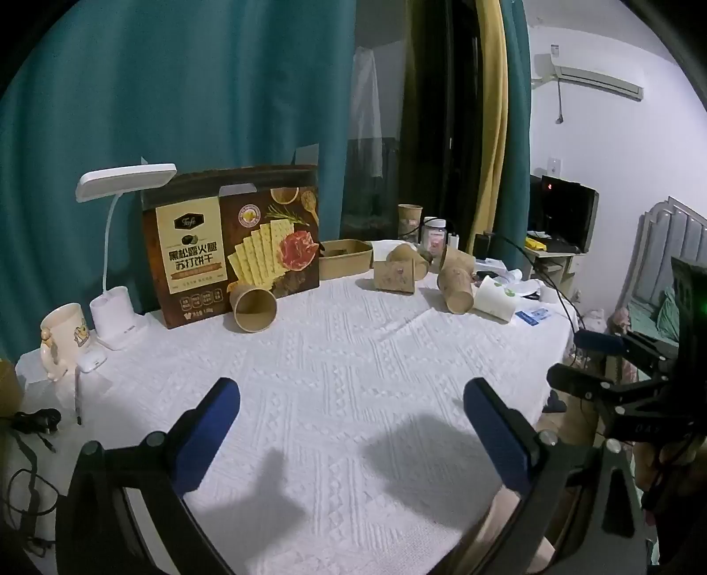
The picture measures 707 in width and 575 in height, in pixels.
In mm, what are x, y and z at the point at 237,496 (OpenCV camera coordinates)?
(-103, 179, 186)

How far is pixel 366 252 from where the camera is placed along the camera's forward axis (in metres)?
0.644

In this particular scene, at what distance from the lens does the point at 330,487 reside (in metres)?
0.208

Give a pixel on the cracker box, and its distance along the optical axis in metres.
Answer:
(229, 241), 0.432 metres

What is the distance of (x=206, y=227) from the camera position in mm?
396

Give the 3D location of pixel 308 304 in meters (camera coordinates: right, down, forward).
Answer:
(-0.082, 0.006, 0.524)

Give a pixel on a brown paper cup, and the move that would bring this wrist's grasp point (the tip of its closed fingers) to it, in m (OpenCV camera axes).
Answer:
(251, 307), offset (-0.171, -0.025, 0.321)

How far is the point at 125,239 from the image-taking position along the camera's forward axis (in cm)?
39.6

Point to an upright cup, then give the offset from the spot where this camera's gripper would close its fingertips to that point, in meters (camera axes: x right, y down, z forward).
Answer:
[409, 221], offset (0.178, -0.274, 0.645)

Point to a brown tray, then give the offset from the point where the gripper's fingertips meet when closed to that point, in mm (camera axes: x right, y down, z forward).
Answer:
(346, 259), offset (-8, -131, 499)

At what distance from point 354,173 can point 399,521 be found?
1.586m

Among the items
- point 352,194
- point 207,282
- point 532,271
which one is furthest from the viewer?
point 352,194

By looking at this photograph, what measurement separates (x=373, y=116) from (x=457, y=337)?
1410 millimetres

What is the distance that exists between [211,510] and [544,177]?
2.274m

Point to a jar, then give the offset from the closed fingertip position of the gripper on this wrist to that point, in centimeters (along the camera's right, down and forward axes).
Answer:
(435, 239), offset (25.0, -21.7, 63.2)

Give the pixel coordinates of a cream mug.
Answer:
[66, 332]

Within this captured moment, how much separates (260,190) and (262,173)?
32mm

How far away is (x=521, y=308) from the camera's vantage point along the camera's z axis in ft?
1.706

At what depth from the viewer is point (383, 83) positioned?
1.180m

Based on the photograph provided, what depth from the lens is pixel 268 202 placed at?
449mm

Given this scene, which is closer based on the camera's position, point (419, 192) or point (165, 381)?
point (165, 381)

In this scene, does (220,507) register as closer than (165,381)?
Yes

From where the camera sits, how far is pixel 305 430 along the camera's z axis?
268 millimetres
